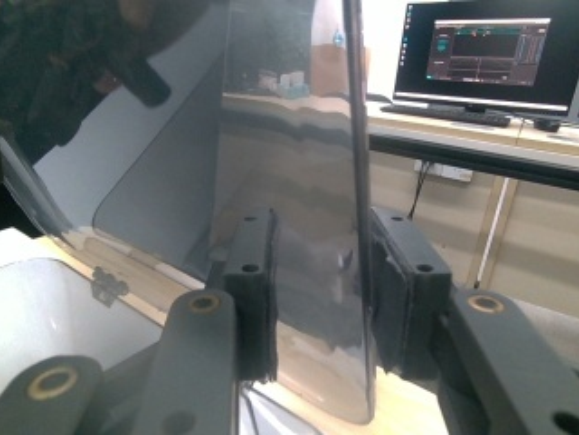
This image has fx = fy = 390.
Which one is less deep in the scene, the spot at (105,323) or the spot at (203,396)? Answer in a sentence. The closer one is the spot at (203,396).
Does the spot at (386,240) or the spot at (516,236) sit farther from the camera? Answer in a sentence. That would be the spot at (516,236).
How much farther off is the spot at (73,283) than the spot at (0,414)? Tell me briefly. by 19.6 cm
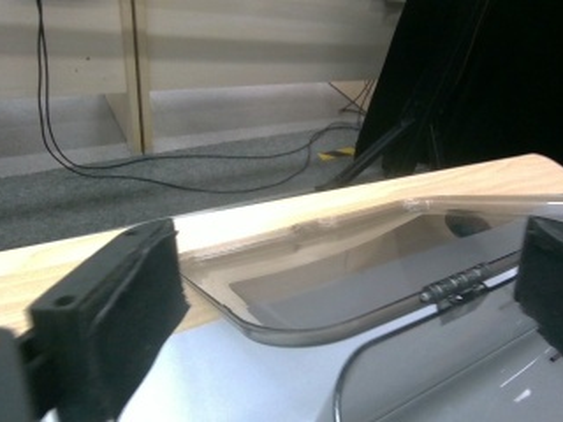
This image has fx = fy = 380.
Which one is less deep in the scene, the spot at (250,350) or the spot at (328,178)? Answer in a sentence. The closer one is the spot at (250,350).
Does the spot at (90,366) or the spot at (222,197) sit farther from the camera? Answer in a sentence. That would be the spot at (222,197).
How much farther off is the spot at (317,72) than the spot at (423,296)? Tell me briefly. by 141.1 cm
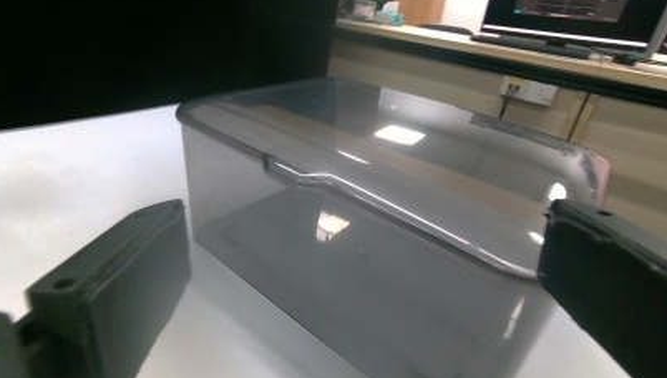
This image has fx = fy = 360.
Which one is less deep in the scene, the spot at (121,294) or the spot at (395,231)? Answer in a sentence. The closer one is the spot at (121,294).
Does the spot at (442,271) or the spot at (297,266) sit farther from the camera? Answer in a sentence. That would be the spot at (297,266).
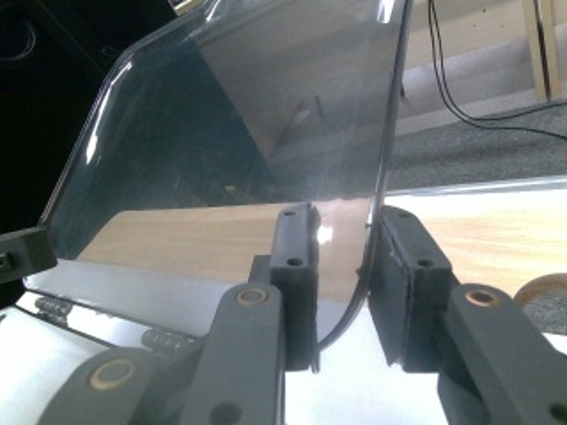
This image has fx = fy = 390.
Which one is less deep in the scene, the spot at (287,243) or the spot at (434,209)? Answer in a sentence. The closer one is the spot at (287,243).
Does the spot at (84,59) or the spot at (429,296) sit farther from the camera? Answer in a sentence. That would be the spot at (84,59).
